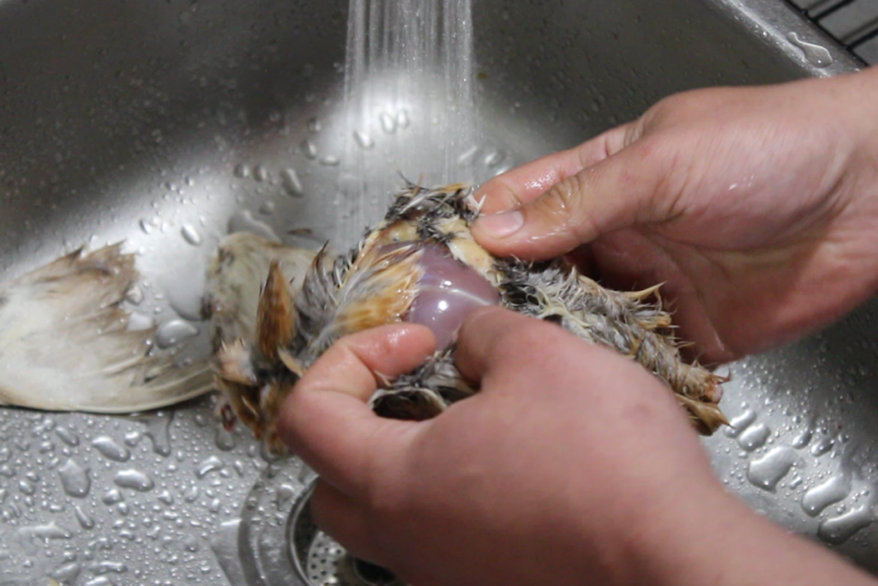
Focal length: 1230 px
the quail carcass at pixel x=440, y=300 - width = 7 cm
